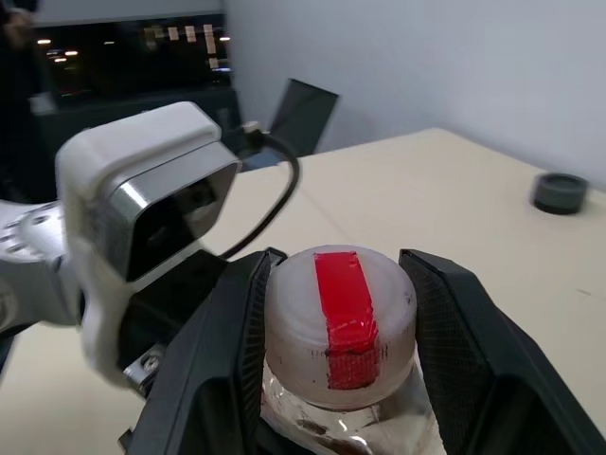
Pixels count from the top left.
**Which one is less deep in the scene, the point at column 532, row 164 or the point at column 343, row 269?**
Looks like the point at column 343, row 269.

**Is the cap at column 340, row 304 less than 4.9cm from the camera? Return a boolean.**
false

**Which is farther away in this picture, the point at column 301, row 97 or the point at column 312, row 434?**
The point at column 301, row 97 is deeper.

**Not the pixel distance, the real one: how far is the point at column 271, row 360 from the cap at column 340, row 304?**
2.2cm

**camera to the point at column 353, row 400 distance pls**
Somewhere near 8.0cm.

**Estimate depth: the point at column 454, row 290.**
I'd say 7.3cm.

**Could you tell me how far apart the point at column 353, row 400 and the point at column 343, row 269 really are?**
approx 2.9cm

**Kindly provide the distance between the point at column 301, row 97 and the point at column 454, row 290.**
They're about 90.1cm apart.

